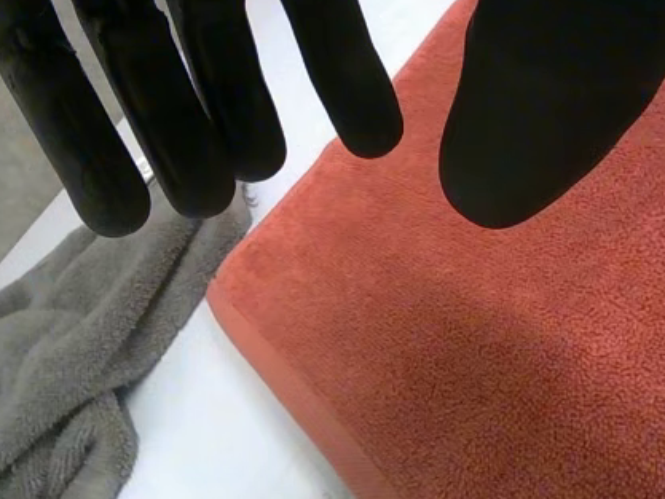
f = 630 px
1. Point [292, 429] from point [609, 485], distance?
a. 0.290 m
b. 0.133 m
b
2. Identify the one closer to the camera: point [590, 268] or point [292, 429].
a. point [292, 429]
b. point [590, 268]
b
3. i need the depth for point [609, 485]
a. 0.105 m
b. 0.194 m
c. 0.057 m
b
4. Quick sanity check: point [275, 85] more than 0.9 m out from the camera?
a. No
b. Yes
a
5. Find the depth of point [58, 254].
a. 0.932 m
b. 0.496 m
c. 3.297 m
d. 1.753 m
b
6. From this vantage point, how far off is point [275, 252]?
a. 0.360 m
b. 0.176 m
a
